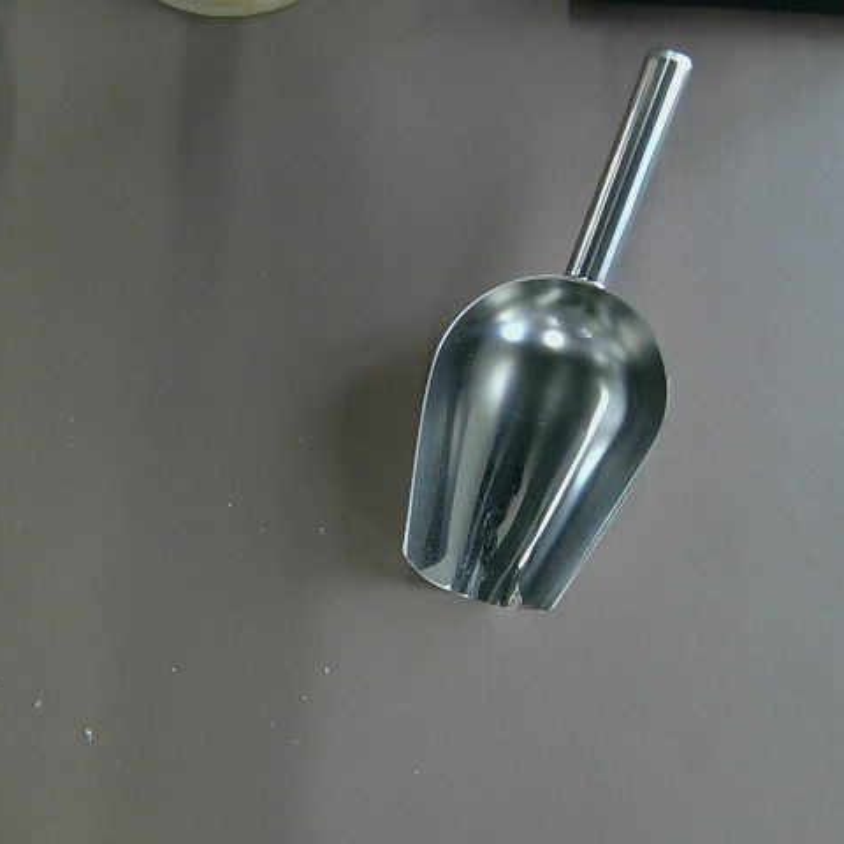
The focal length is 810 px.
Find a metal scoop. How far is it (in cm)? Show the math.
Position in the image: (545, 382)
Edge pixels: (495, 287), (665, 372)
Apparent size = √((665 − 495)² + (372 − 287)²) = 190 px
Real size ≈ 7.6 cm
Distance from the camera = focal length × real size ÷ apparent size = 810 × 7.6 ÷ 190 = 32.4 cm
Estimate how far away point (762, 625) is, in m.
0.363
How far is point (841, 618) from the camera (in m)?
0.363
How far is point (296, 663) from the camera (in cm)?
36.9
